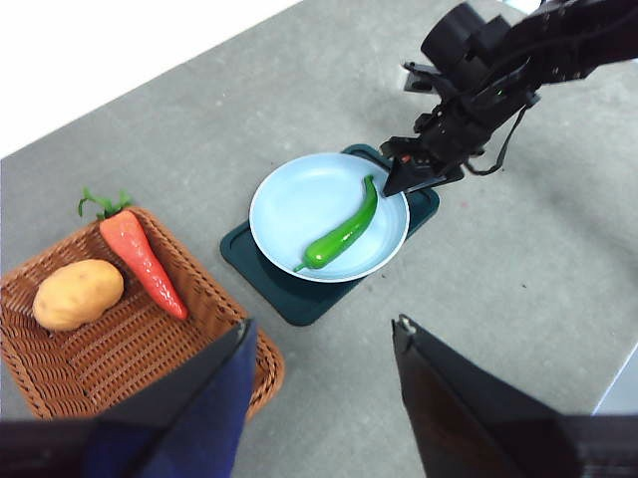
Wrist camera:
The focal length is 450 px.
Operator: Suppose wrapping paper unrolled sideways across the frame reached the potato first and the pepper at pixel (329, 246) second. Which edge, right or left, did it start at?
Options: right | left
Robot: left
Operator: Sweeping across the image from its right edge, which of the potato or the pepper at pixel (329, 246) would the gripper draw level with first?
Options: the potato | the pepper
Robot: the pepper
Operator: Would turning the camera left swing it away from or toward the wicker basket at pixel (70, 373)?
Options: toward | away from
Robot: toward
